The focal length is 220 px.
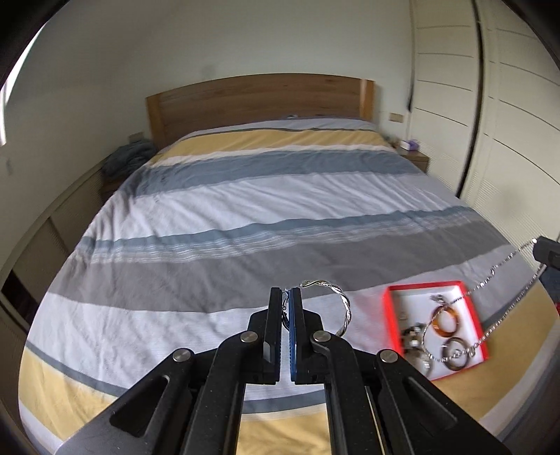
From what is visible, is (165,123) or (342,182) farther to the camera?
(165,123)

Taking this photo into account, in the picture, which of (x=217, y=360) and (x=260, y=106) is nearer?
(x=217, y=360)

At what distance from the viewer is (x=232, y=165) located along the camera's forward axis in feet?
3.232

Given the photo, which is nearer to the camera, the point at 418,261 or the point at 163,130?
the point at 418,261

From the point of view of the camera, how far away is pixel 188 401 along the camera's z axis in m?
0.050

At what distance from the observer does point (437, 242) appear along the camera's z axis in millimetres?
522

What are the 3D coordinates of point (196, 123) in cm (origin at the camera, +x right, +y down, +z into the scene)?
(-68.5, -89.7, 140.9)

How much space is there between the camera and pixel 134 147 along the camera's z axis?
1.305m

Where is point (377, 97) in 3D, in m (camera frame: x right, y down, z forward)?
(0.829, -1.259, 1.506)

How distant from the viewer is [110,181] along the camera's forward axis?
1.270 meters

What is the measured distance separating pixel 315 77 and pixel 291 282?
1.618m

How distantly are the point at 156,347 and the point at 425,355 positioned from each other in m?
0.503

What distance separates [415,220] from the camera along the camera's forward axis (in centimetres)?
60.8

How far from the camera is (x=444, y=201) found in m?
0.721

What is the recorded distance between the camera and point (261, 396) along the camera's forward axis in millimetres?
266

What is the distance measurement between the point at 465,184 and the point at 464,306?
143.4 cm

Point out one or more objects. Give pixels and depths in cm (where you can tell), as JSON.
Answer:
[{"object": "bed", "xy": [245, 196], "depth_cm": 73.2}, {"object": "silver necklace", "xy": [348, 308]}]

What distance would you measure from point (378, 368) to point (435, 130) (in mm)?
2070
